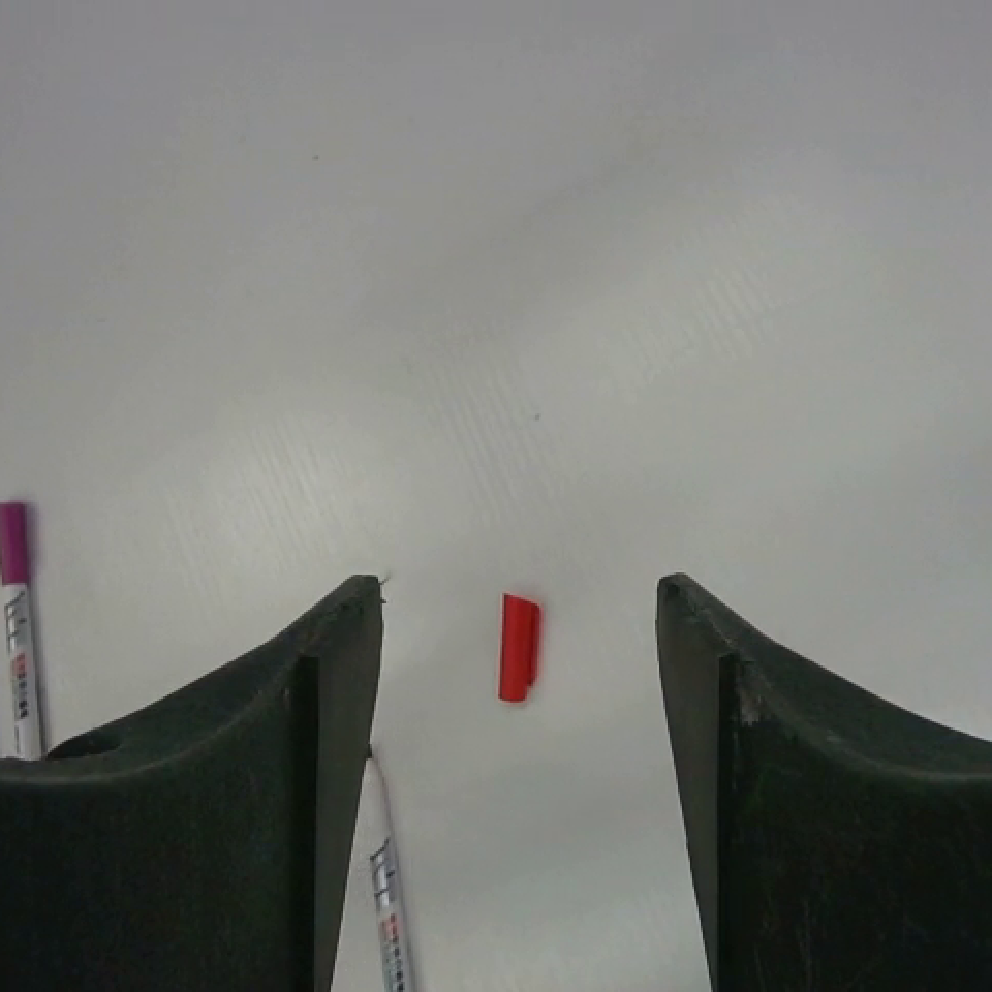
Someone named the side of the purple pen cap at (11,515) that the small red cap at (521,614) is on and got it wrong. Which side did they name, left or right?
Left.
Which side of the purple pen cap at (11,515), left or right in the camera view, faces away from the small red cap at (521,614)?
Left.
